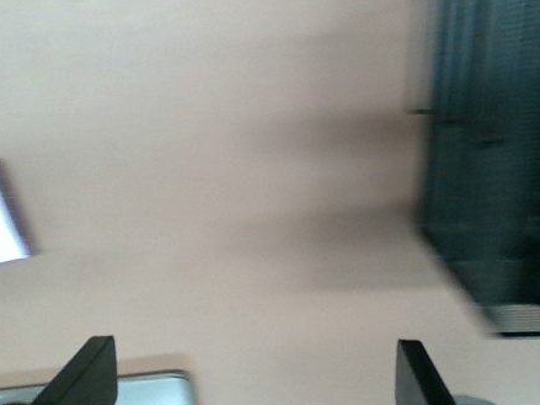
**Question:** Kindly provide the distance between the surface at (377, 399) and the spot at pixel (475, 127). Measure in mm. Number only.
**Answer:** 297

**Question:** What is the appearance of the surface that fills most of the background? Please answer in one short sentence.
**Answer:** It is a plain, smooth, pale beige surface.

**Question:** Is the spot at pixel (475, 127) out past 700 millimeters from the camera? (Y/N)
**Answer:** N.

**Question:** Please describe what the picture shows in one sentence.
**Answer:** The picture is a blurry view of a plain, light surface with a large dark object on the right, a partly visible bright object on the left, a pale object with a rounded corner at the lower left, and two dark gripper fingers at the bottom.

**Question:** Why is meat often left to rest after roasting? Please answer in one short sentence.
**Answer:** Resting helps the meat retain its juices when it is carved.

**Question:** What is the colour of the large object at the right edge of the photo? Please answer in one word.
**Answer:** Black

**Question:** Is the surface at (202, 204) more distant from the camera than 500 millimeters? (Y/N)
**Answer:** N.

